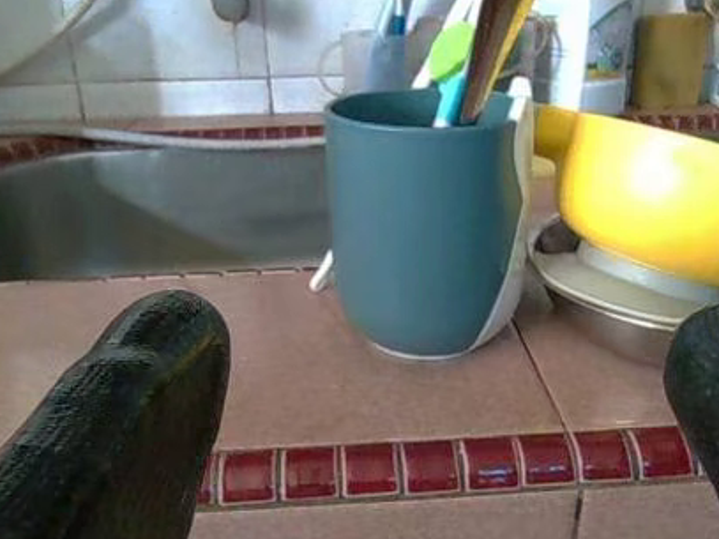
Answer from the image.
Operator: From this vantage point, how far off is the spot at pixel [635, 523]? (in inches) Return JSON.
Robot: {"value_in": 9.4}
Operator: depth from camera for the cup located at [416, 223]
(in inches) Return JSON.
Robot: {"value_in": 10.1}
